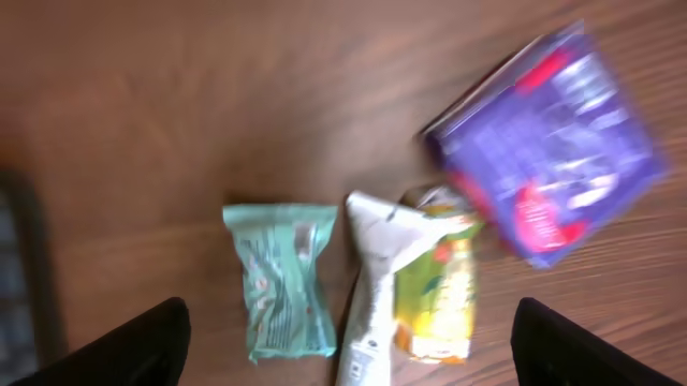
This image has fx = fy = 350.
lens-to-spot at pixel (47, 92) distance (centimeters): 27.3
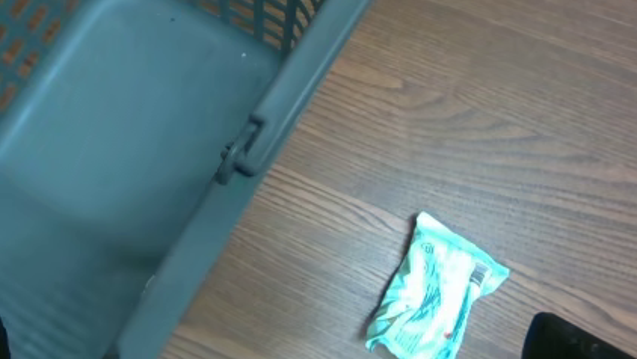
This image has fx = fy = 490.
lens-to-spot at pixel (130, 350) distance (centimeters): 16.8
